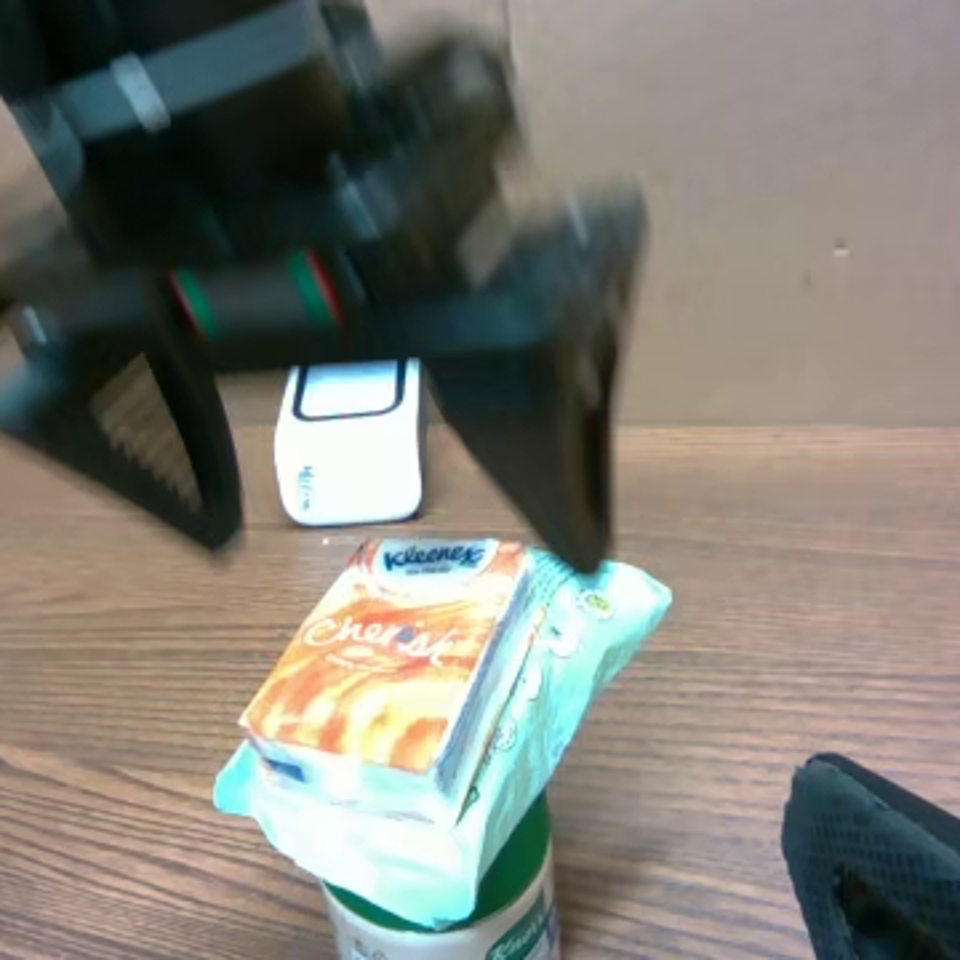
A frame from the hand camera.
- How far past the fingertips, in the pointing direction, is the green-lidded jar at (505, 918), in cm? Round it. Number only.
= 8
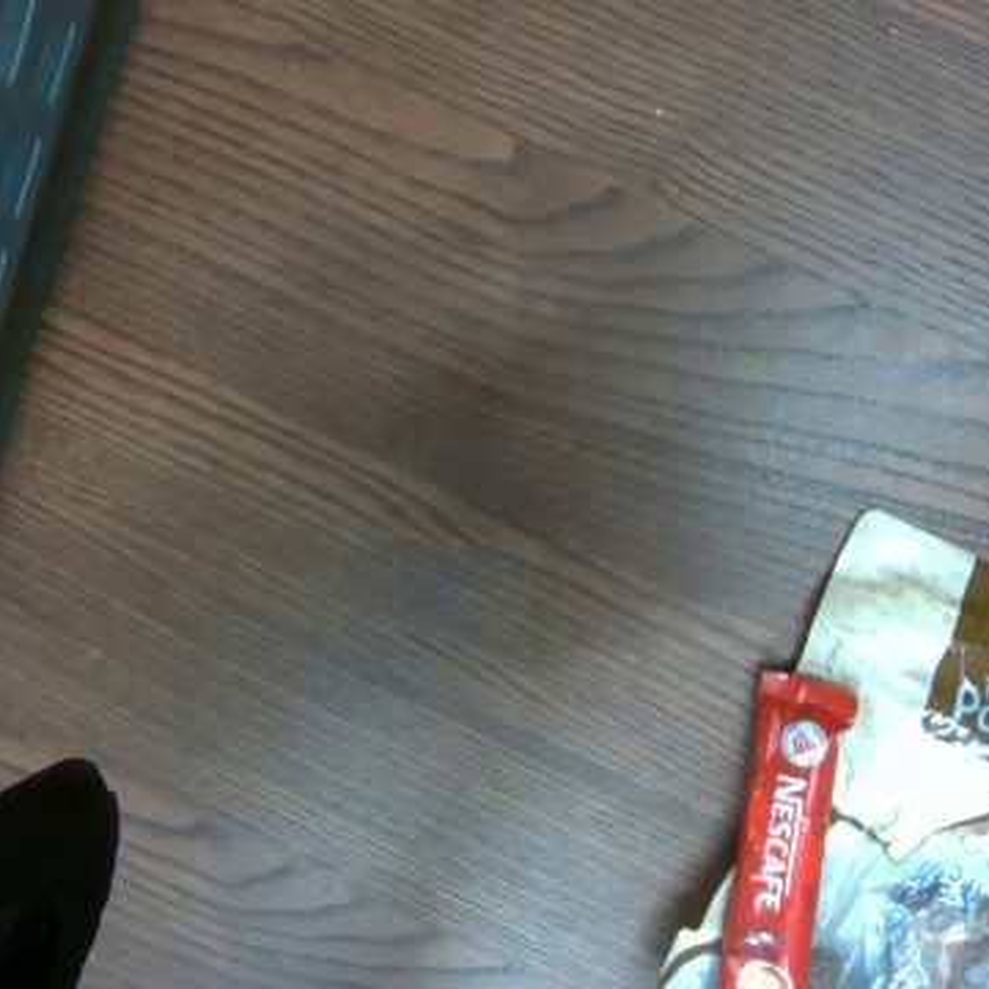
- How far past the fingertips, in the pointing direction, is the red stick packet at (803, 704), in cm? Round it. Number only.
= 17
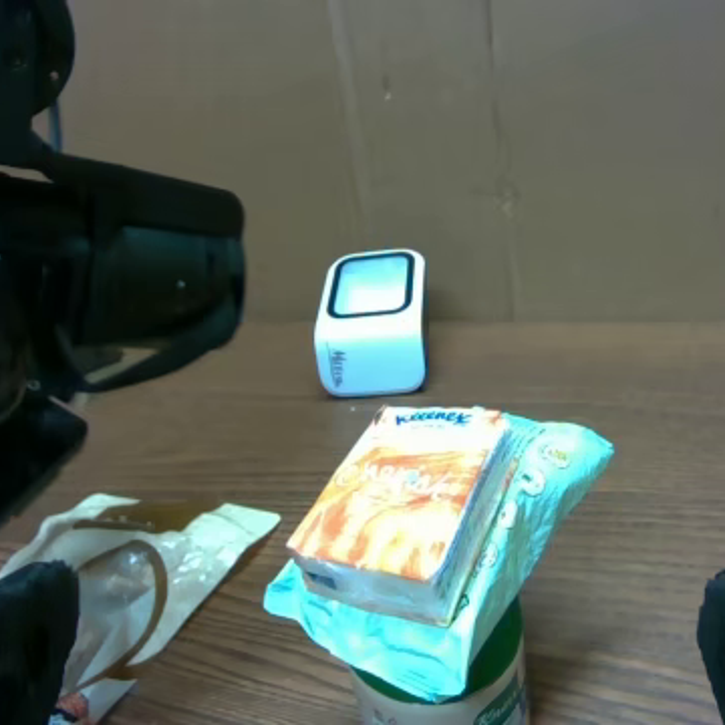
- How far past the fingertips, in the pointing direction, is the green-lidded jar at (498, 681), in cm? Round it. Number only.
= 8
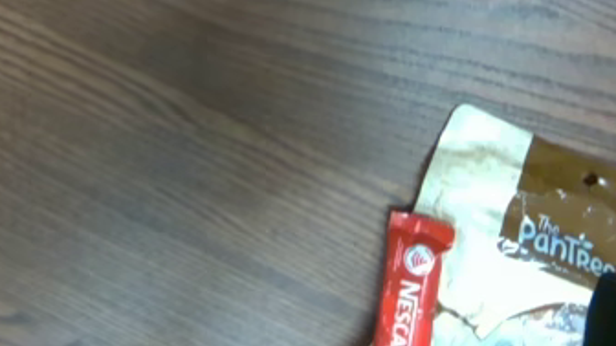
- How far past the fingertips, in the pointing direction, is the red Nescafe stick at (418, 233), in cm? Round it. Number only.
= 17
